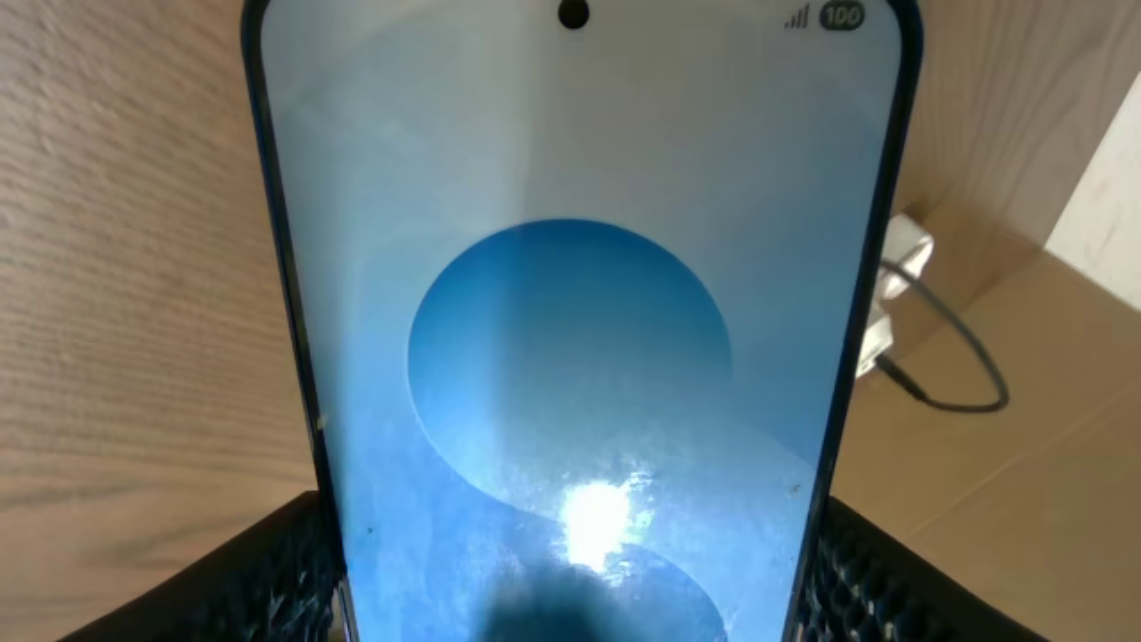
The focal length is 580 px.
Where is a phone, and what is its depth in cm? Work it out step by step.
Location: (580, 177)
Edge pixels: (291, 321), (863, 321)
Apparent size = 863 - 291 = 572 px
Physical size ≈ 7.7 cm
Distance = focal length · physical size / apparent size = 580 · 7.7 / 572 = 7.8 cm
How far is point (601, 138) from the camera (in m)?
0.07
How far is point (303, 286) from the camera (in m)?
0.08
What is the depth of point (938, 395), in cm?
71.8
